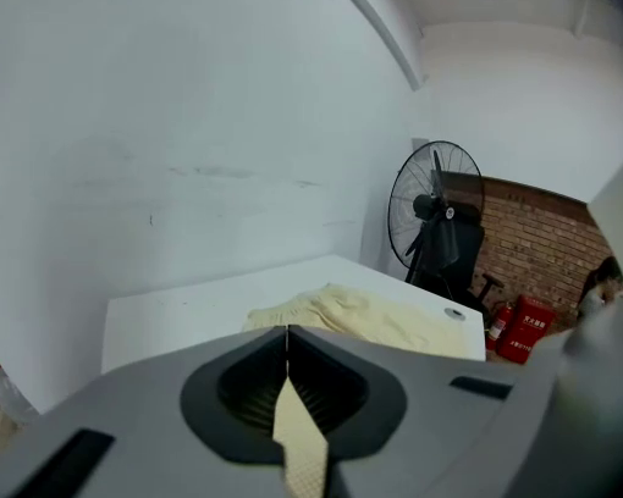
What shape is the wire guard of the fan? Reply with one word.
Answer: Round
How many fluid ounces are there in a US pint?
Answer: There are 16 US fluid ounces in a US pint.
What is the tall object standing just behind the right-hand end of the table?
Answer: It is a large black fan with a round wire guard.
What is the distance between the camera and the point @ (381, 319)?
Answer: 15.0 inches.
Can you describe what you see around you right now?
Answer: I see a white table against a white wall, with a crumpled cream-coloured piece of fabric lying on it. Beyond the table there is a large black fan, a dark chair, and some red fire safety equipment near a brick wall. Part of my gripper fills the bottom of the view.
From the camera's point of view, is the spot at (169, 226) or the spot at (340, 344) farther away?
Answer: The spot at (169, 226).
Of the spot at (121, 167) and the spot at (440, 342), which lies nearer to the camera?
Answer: The spot at (121, 167).
